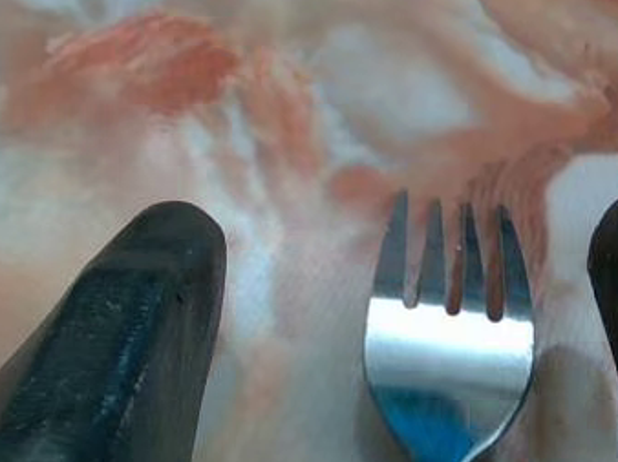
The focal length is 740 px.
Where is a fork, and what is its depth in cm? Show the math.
Location: (448, 377)
Endpoints: (381, 412), (516, 412)
Size in the image = 516 − 381 = 135 px
True size ≈ 2.0 cm
Depth = focal length × true size / size in the image = 740 × 2.0 / 135 = 11.0 cm
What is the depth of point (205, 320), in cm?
9.9
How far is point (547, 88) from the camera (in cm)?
16.8
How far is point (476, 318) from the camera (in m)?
0.118
